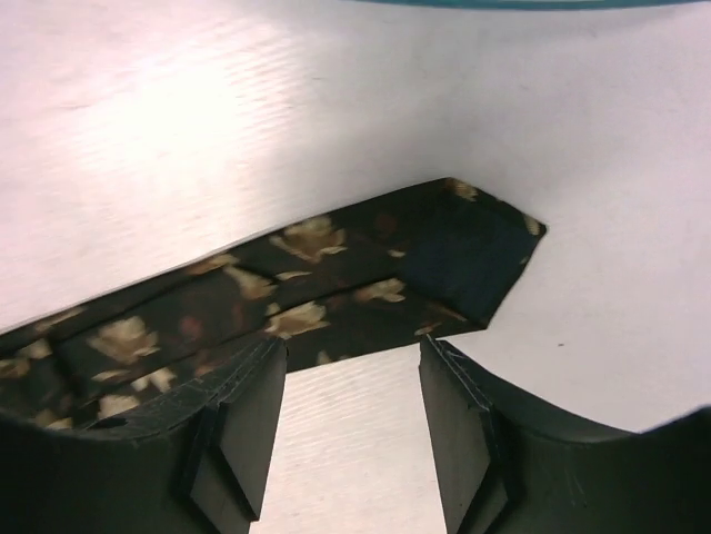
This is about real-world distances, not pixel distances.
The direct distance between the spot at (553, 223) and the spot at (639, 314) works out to 7 cm.
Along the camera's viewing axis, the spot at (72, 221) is 20 cm out.
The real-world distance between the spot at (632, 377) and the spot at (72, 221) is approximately 30 cm.
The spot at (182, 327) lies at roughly 21 cm from the camera.
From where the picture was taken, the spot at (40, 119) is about 18 cm away.
